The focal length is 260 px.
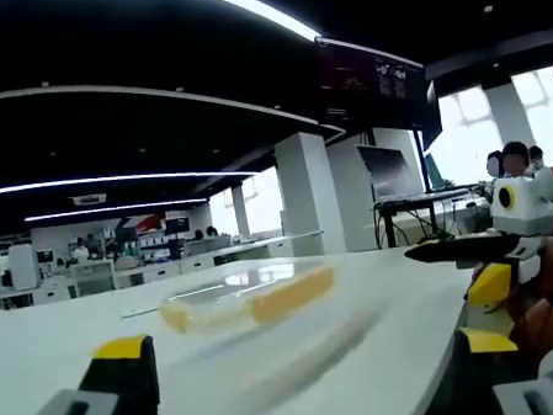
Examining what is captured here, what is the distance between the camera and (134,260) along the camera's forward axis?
2.742m

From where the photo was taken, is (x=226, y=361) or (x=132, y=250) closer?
(x=226, y=361)

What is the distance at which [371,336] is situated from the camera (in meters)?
0.238

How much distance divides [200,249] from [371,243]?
3.107 m

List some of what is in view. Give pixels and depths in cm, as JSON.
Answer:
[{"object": "storage box", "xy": [248, 296], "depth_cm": 21.1}]

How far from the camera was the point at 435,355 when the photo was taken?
16.3cm

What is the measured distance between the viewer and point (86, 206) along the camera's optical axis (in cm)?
496.9

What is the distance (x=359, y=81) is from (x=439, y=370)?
101.0 cm

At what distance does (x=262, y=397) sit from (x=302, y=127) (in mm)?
4983

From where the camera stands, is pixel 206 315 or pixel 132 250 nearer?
pixel 206 315

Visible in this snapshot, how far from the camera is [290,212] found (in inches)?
189.71

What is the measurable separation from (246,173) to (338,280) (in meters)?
5.430

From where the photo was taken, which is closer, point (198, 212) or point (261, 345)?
point (261, 345)

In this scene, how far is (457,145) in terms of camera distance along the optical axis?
140.23 inches

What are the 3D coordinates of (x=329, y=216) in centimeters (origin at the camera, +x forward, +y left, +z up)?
(456.4, -94.0, -15.1)

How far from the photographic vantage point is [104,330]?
38.6 centimetres

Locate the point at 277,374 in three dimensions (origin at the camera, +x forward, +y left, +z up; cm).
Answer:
(20.2, 0.2, -15.3)

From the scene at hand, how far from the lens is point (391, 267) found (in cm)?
52.0
